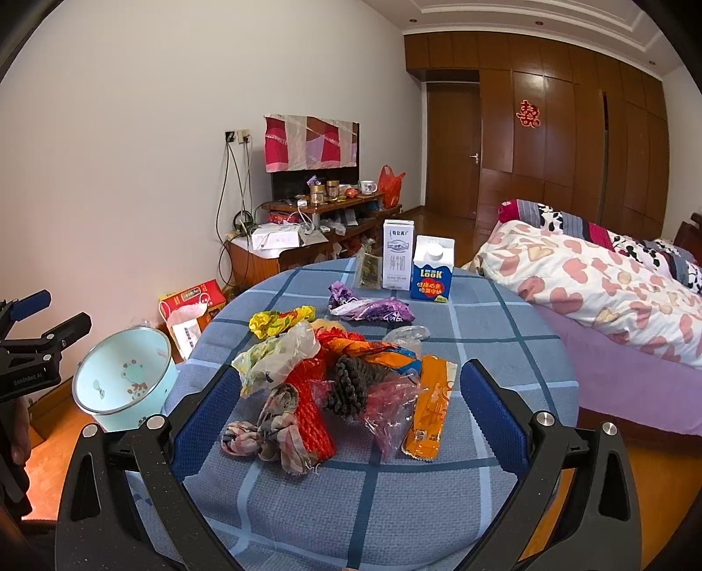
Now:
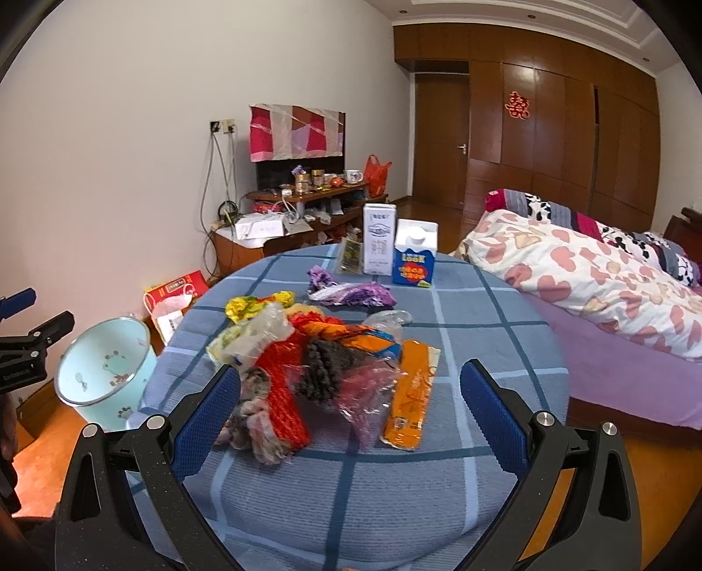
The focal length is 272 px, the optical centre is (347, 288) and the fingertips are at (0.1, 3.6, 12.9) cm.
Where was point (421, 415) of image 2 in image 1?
[439, 428]
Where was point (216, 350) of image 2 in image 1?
[242, 365]
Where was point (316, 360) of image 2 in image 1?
[344, 378]
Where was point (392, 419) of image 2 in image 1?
[412, 431]
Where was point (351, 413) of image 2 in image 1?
[375, 426]
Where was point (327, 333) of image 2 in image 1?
[350, 350]
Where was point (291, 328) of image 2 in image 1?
[318, 346]
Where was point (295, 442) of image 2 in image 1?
[321, 454]
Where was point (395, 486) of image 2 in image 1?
[415, 495]
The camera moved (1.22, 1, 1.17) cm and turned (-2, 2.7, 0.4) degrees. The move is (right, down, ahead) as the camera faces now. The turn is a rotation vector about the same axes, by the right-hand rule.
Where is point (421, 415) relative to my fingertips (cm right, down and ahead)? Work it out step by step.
Same point in image 1: (439, 428)
Lens distortion: too large to triangulate
Estimated depth ~ 23.6 cm
Right of the camera ~ 7.1 cm
Down from the camera ~ 12.3 cm
From the fingertips = (right, down, depth) - fingertips = (7.1, 12.3, 23.6) - (0.1, 3.6, 12.9) = (7.0, 8.7, 10.7) cm
Between the fingers? no
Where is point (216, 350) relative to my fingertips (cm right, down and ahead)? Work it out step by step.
Same point in image 1: (242, 365)
Lens distortion: too large to triangulate
Estimated depth ~ 23.3 cm
Right of the camera ~ -12.5 cm
Down from the camera ~ 5.9 cm
From the fingertips = (right, down, depth) - fingertips = (-12.5, 5.9, 23.3) - (0.1, 3.6, 12.9) = (-12.6, 2.3, 10.4) cm
Between the fingers? no
